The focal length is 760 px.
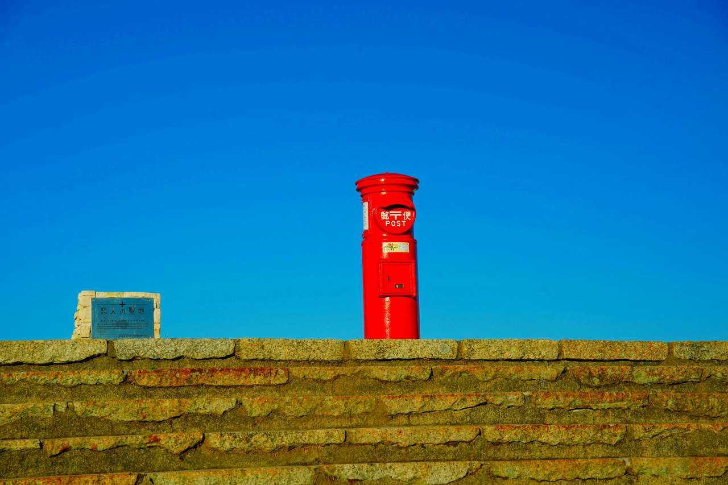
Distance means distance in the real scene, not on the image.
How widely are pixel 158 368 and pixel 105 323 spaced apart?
6.81 meters

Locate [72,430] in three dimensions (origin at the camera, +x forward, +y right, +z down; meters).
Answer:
(5.20, -1.99, 1.28)

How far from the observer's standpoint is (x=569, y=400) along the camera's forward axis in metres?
5.99

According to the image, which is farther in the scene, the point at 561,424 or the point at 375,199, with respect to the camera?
the point at 375,199

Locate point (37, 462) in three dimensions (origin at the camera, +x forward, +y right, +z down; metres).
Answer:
(4.98, -2.14, 1.44)

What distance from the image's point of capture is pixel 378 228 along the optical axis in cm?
838

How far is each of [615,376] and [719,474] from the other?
3.44 ft

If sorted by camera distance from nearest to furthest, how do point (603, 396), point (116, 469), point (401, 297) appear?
point (116, 469), point (603, 396), point (401, 297)

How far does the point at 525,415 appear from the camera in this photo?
5.89 metres

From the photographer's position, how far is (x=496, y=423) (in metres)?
5.82

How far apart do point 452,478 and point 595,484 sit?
3.75ft

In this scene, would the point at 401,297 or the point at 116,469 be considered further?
the point at 401,297

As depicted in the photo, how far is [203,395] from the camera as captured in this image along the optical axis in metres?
5.50

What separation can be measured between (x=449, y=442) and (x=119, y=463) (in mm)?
2305

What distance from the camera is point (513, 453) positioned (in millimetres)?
5656

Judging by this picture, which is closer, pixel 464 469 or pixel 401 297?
pixel 464 469

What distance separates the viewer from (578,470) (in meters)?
5.65

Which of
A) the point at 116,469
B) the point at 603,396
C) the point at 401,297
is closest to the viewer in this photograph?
the point at 116,469

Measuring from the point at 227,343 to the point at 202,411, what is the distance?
54 centimetres

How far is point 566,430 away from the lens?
579cm

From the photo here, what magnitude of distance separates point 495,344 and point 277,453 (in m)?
1.96

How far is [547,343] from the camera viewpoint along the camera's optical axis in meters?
6.20

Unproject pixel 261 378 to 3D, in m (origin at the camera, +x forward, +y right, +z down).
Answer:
(5.58, -0.75, 1.00)
